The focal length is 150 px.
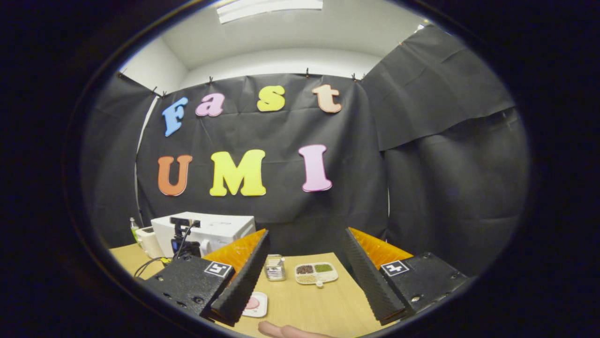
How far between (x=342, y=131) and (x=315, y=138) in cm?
19.6

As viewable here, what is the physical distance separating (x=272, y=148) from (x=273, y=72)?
82.0cm

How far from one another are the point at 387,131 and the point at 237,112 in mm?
1022

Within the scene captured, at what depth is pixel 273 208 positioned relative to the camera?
846 mm

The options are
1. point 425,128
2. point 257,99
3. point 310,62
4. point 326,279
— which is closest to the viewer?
point 326,279

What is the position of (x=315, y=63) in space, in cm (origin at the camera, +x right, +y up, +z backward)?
(14.3, 124.5, -111.5)

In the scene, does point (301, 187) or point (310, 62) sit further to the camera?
point (310, 62)

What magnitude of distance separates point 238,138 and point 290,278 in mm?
915

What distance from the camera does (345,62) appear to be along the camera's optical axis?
1.160m

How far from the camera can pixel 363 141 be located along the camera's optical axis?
3.073 feet

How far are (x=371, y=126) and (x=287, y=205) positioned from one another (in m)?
0.847

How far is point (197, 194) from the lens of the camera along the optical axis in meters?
0.787

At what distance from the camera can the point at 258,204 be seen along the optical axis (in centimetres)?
84.9

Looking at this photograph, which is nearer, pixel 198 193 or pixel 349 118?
pixel 198 193

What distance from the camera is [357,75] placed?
111.3cm

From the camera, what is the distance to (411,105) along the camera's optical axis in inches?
22.51

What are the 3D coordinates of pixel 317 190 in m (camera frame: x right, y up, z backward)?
(0.094, -0.121, -0.885)

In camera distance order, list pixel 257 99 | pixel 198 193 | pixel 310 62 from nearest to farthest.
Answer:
pixel 198 193 → pixel 257 99 → pixel 310 62

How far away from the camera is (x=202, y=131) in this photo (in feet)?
2.750

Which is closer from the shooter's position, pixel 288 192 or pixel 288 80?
pixel 288 192

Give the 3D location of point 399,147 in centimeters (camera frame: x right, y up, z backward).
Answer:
(57.9, 16.7, -73.8)

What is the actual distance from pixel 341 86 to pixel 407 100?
60.6cm

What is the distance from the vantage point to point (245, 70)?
1.036 metres
